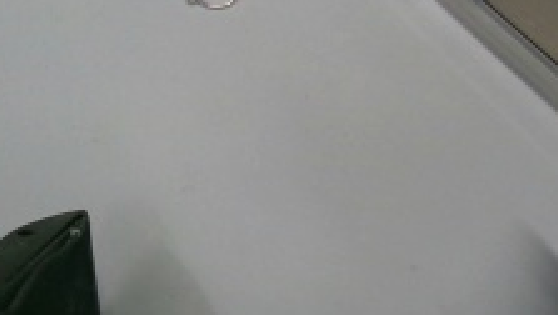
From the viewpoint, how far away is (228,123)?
122mm

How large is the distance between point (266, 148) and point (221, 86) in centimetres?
2.0

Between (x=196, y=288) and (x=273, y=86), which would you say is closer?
(x=196, y=288)

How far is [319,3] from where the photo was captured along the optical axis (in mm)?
141

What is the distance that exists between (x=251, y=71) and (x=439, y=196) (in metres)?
0.052

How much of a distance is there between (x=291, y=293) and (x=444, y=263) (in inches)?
1.19

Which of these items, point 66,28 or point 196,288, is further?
point 66,28

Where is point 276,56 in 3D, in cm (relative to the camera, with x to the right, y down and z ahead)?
(0.0, -2.4, 13.2)

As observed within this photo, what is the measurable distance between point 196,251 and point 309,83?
0.047 meters

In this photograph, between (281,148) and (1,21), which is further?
(1,21)

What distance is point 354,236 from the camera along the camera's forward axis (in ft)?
0.351

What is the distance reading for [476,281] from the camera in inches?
3.99

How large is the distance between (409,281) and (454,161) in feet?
0.096

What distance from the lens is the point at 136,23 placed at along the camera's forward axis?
5.46 inches

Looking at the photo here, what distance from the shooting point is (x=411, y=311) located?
99mm

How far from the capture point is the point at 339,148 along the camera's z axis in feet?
0.387

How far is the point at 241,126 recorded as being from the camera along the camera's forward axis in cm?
12.1

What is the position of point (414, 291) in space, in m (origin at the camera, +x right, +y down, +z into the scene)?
(0.026, 0.025, 0.101)

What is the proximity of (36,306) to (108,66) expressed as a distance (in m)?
0.076

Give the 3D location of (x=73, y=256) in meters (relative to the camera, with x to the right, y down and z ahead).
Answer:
(-0.029, 0.014, 0.077)

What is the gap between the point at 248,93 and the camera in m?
0.126
